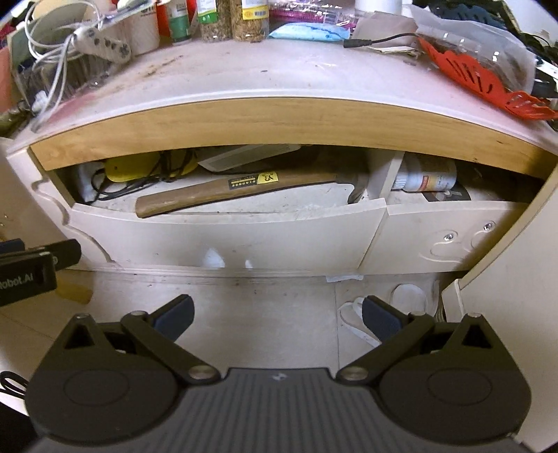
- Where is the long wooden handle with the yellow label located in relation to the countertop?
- In the open drawer under the countertop.
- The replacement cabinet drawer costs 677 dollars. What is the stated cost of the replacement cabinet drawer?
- The replacement cabinet drawer costs 677 dollars.
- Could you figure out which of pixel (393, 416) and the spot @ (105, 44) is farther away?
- the spot @ (105, 44)
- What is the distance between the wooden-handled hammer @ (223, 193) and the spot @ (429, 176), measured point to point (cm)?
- roughly 28.7 cm
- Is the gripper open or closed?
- Open.
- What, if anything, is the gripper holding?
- The gripper is not holding anything.
